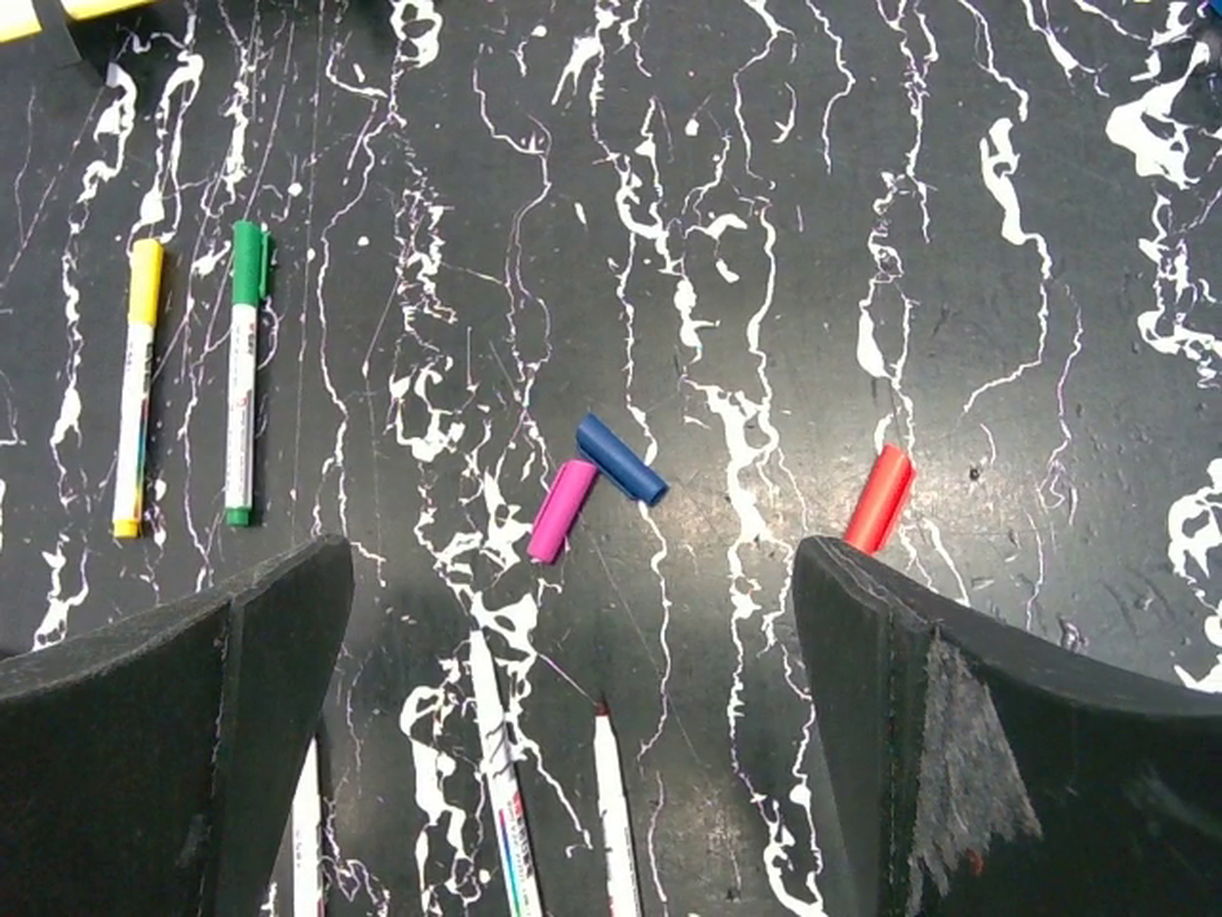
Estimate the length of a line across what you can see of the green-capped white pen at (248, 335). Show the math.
Real size ≈ 14.0 cm
Endpoints: (242, 526), (252, 223)
Apparent size = √((252 - 242)² + (526 - 223)²) = 303 px
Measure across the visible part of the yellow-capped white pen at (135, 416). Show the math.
Real size ≈ 14.2 cm
Endpoints: (127, 538), (148, 239)
Apparent size = √((148 - 127)² + (538 - 239)²) = 300 px
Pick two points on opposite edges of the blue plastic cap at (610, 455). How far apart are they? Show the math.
Real size ≈ 4.3 cm
Endpoints: (578, 424), (658, 501)
Apparent size = √((658 - 578)² + (501 - 424)²) = 111 px
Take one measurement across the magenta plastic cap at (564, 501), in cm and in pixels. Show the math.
Real size ≈ 4.4 cm
Endpoints: (534, 562), (585, 459)
Apparent size = √((585 - 534)² + (562 - 459)²) = 115 px
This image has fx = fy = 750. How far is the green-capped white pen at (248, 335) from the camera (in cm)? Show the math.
Distance = focal length · real size / apparent size = 750 · 14.0 / 303 = 34.7 cm
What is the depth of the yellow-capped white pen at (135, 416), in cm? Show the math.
Distance = focal length · real size / apparent size = 750 · 14.2 / 300 = 35.5 cm
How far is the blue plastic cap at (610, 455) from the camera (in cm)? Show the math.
Distance = focal length · real size / apparent size = 750 · 4.3 / 111 = 29.1 cm
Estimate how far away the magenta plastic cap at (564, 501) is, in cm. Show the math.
Distance = focal length · real size / apparent size = 750 · 4.4 / 115 = 28.7 cm
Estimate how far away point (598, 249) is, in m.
0.317
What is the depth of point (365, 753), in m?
0.299
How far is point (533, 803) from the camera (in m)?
0.283
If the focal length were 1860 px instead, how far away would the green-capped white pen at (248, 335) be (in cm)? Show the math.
Distance = focal length · real size / apparent size = 1860 · 14.0 / 303 = 85.9 cm
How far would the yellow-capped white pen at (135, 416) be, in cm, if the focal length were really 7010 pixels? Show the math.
Distance = focal length · real size / apparent size = 7010 · 14.2 / 300 = 331.8 cm
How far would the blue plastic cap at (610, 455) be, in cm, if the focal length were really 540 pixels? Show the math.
Distance = focal length · real size / apparent size = 540 · 4.3 / 111 = 20.9 cm
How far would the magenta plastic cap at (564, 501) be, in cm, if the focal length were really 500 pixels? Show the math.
Distance = focal length · real size / apparent size = 500 · 4.4 / 115 = 19.1 cm
